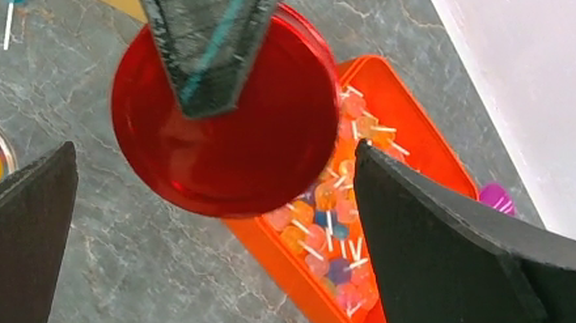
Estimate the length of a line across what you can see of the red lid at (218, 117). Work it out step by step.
Physical size ≈ 6.1 cm
Endpoints: (116, 134), (338, 99)
Size in pixels = sqrt((338 - 116)^2 + (134 - 99)^2) = 225 px
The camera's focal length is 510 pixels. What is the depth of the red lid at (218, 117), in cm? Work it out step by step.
Distance = focal length * physical size / size in pixels = 510 * 6.1 / 225 = 13.8 cm
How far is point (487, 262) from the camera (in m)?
0.08
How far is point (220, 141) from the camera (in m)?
0.14
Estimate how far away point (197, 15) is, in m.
0.12
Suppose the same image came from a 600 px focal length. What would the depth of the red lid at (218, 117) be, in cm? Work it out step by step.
Distance = focal length * physical size / size in pixels = 600 * 6.1 / 225 = 16.3 cm
